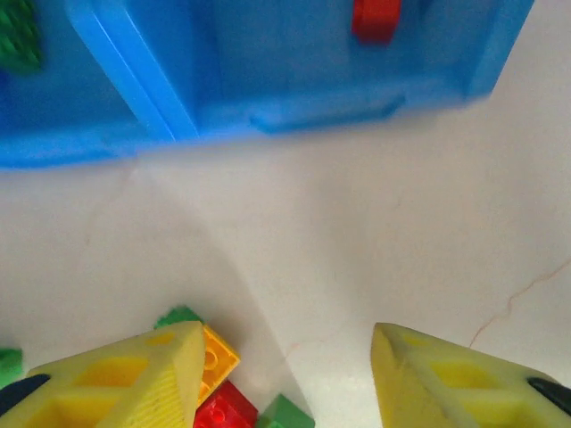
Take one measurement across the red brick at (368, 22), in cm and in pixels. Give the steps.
Actual span ~ 2.7 cm
Endpoints: (351, 22), (399, 22)
Apparent span = 399 - 351 = 48 px
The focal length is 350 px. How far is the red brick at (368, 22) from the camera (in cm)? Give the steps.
Distance = focal length * actual span / apparent span = 350 * 2.7 / 48 = 19.7 cm
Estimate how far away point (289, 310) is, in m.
0.23
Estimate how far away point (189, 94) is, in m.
0.17
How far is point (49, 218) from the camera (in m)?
0.25
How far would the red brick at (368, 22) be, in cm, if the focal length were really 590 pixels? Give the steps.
Distance = focal length * actual span / apparent span = 590 * 2.7 / 48 = 33.2 cm
